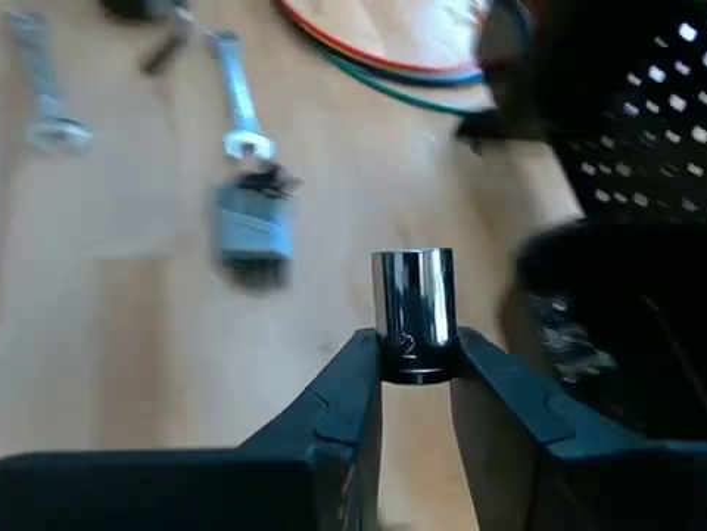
closer: pixel (24, 421) or the small chrome socket at (411, 313): The small chrome socket at (411, 313)
pixel (554, 44) depth: 23 centimeters
pixel (526, 413)/pixel (420, 379) farther from lens: Pixel (420, 379)
camera-to-pixel (570, 188) distance: 34 centimeters
